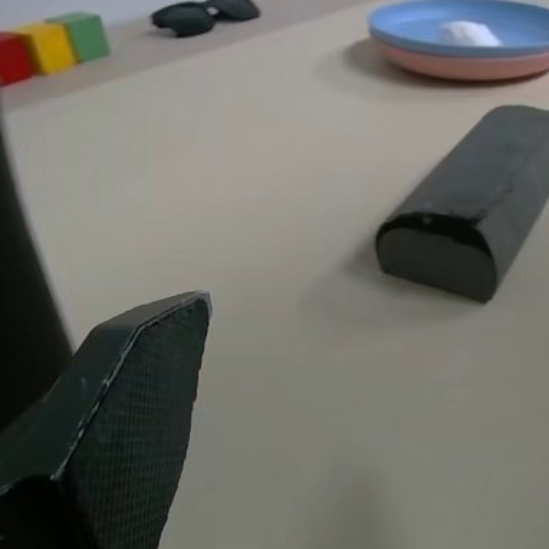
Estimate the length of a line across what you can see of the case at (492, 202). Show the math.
Actual size ≈ 5.7 cm
Opposite edges: (432, 168), (532, 226)
Size in pixels = √((532 − 432)² + (226 − 168)²) = 116 px
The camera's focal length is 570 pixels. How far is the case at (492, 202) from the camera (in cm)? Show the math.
Distance = focal length × actual size / size in pixels = 570 × 5.7 / 116 = 28.0 cm
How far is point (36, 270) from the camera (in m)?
0.169
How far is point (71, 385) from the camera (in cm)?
6.6
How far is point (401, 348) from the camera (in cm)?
23.3
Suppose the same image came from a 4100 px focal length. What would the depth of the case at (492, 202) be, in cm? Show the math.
Distance = focal length × actual size / size in pixels = 4100 × 5.7 / 116 = 201.5 cm
